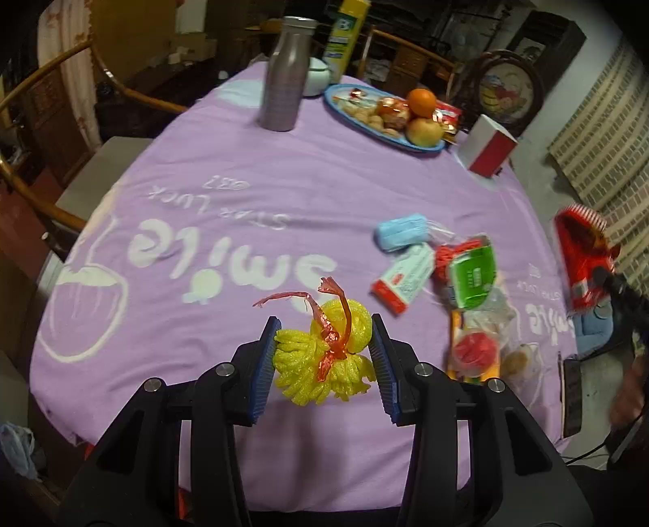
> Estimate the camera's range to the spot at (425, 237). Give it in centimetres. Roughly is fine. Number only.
30
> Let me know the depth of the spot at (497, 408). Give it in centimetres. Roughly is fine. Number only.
5
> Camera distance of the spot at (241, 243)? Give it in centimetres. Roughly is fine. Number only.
26
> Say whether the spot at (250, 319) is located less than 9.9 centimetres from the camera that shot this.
nope
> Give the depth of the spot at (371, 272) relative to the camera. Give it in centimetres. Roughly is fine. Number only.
29
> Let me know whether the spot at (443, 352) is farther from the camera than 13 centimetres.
yep
